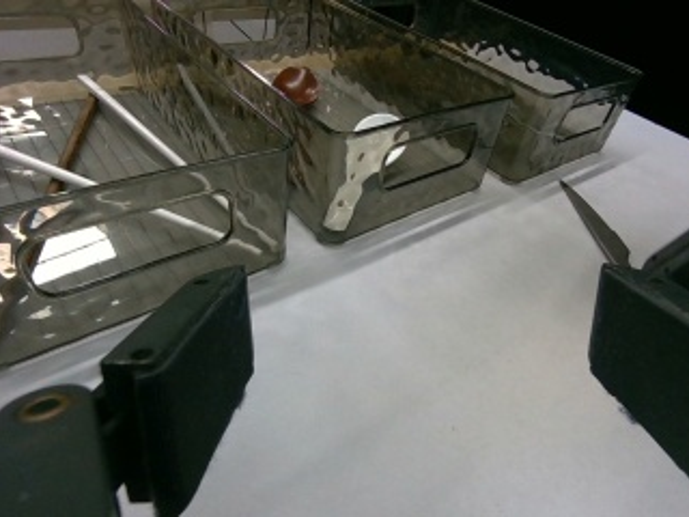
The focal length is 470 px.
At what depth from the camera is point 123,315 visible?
227 millimetres

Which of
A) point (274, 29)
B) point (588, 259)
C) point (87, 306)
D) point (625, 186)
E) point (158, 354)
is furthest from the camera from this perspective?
point (274, 29)

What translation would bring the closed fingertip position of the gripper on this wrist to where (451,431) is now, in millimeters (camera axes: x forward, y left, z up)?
(91, -28, -69)

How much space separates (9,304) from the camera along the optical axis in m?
0.191

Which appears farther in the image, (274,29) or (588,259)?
(274,29)

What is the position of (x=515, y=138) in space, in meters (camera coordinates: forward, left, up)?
(0.352, -0.133, 0.093)

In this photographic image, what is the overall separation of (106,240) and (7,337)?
84mm

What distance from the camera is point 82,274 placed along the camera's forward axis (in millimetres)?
251

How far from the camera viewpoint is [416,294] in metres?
0.266

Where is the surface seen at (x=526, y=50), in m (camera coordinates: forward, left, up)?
(0.474, -0.192, 0.219)

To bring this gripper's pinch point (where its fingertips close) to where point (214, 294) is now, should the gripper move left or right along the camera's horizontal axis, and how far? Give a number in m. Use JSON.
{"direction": "left", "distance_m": 0.043}

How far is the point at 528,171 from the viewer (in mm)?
368

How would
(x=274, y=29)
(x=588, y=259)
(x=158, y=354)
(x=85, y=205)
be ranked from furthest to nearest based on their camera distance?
(x=274, y=29) → (x=588, y=259) → (x=85, y=205) → (x=158, y=354)

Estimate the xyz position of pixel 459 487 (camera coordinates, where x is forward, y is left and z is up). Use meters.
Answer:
(0.185, -0.047, -0.093)

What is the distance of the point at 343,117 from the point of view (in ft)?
1.393

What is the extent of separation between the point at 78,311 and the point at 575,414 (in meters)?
0.231

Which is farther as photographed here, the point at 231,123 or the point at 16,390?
the point at 231,123

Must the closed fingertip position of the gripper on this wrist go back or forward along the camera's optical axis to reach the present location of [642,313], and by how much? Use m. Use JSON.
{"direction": "back", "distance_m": 0.034}

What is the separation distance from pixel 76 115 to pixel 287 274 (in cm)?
23.4

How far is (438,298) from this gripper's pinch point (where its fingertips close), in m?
0.157

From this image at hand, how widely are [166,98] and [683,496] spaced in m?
0.396

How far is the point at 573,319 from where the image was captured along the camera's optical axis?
10.32 inches

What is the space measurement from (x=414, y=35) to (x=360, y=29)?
7.7 centimetres

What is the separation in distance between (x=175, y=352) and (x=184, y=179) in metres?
0.146

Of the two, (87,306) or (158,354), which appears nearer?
(158,354)

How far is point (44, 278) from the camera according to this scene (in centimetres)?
24.6

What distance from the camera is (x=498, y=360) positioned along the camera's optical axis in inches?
9.26
